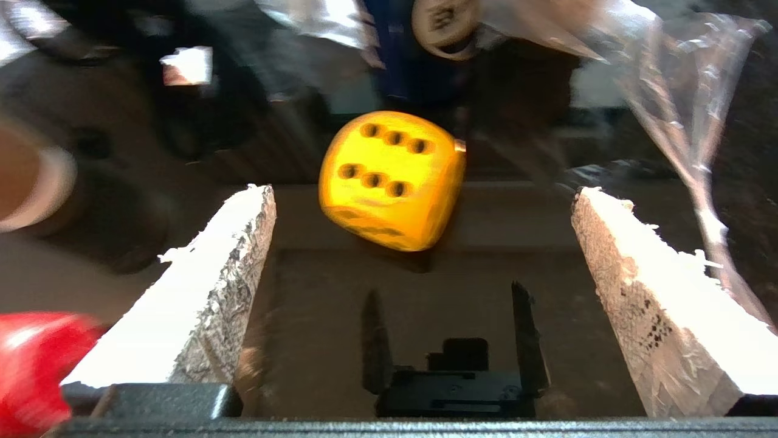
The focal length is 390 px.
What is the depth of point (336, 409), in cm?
18.0
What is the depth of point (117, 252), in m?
0.23
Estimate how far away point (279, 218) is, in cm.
22.3
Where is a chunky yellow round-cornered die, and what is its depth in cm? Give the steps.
Pixel: (391, 179)
Edge pixels: (365, 239), (416, 116)
Span in the image = √((416 - 365)² + (239 - 116)²) = 133 px
Real span ≈ 6.0 cm
Distance from the camera = focal length × real span / span in the image = 390 × 6.0 / 133 = 17.6 cm
